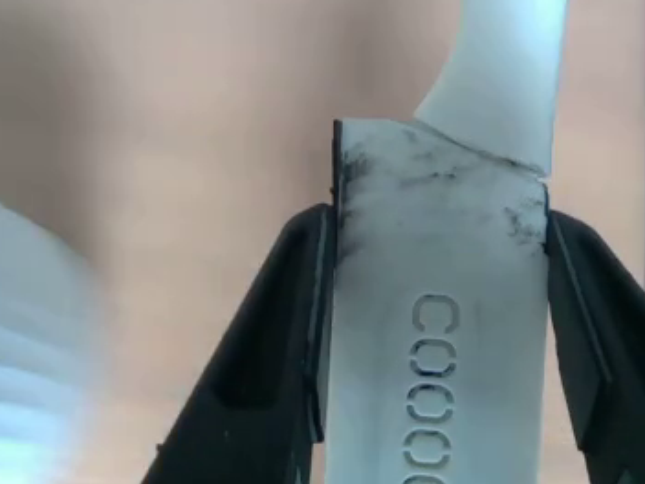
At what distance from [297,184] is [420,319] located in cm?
27.2

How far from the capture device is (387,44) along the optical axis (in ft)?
1.410

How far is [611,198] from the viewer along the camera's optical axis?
1.228ft

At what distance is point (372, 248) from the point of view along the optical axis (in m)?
0.127

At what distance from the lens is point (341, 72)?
42.2 centimetres

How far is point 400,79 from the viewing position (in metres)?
0.419

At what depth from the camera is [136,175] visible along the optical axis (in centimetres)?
39.8

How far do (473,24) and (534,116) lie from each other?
0.95 inches

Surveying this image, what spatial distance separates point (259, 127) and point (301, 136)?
0.029m

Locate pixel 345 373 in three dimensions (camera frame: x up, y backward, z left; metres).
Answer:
(-0.027, -0.127, -0.005)

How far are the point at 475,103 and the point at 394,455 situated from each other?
0.077 meters

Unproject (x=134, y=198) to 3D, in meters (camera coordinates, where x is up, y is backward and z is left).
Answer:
(0.027, -0.392, 0.116)

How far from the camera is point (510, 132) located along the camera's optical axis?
0.412 ft

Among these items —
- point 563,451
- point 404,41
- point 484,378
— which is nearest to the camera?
point 484,378

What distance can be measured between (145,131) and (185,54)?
0.217 feet

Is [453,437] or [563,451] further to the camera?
[563,451]

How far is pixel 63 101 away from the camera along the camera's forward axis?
1.391 ft

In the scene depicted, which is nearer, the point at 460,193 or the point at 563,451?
the point at 460,193

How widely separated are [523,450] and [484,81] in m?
0.080

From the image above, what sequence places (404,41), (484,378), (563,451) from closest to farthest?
(484,378) < (563,451) < (404,41)

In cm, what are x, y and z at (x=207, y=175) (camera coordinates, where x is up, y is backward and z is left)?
(4.3, -39.6, 7.2)

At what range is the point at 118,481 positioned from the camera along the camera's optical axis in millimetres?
329

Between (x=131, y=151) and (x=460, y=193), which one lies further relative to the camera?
(x=131, y=151)
